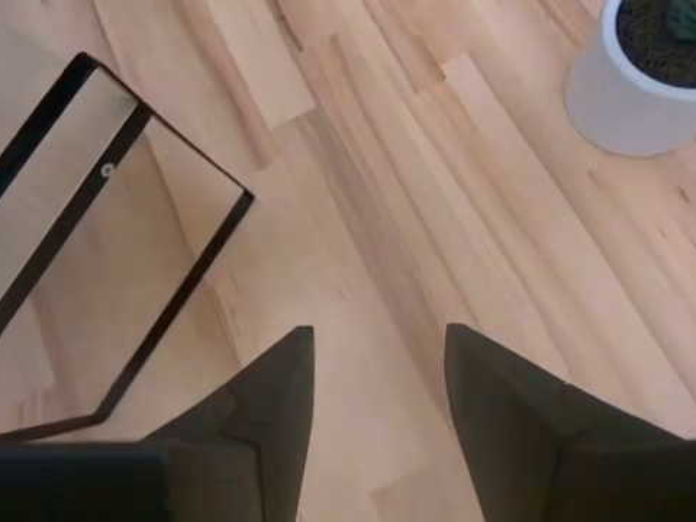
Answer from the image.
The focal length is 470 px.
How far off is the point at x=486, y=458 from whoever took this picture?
The point at x=486, y=458 sits 8.3 cm from the camera.

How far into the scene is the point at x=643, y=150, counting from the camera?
Seen from the camera, the point at x=643, y=150 lies at a depth of 31.4 cm.

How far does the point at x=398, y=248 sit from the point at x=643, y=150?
The distance of the point at x=643, y=150 from the point at x=398, y=248 is about 17.5 cm.

